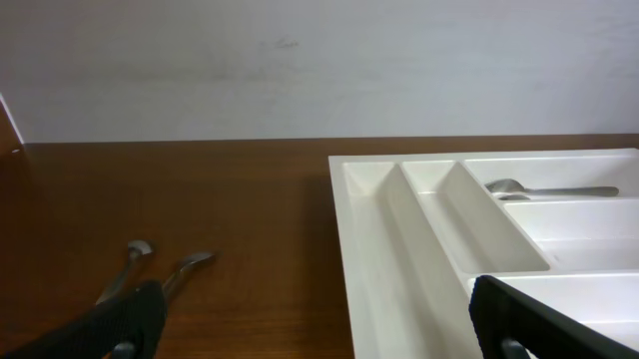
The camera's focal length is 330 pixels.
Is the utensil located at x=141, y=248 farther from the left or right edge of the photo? Right.
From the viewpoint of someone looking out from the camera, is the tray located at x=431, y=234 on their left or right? Right.
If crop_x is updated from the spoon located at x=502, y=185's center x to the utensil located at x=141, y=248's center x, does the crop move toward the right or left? Left.
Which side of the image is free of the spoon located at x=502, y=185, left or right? Left.
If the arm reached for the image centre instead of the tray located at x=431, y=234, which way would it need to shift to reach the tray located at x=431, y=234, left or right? Right.
